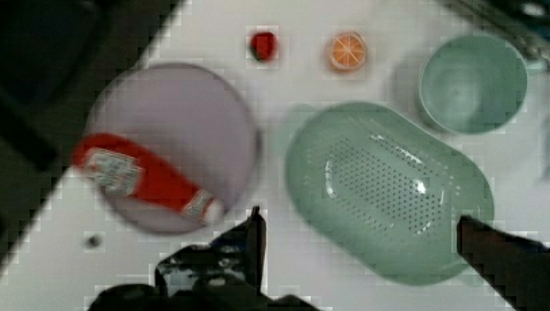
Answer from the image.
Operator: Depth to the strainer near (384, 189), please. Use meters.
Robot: Roughly 0.536 meters from the viewpoint.
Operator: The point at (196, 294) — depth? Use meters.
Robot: It's about 0.104 meters away.
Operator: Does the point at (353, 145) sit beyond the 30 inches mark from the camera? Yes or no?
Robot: No.
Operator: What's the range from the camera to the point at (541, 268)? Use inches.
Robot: 4.7 inches from the camera.
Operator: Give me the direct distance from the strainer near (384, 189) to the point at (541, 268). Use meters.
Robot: Best guess: 0.421 meters.
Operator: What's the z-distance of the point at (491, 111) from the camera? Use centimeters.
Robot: 54.0 centimeters.
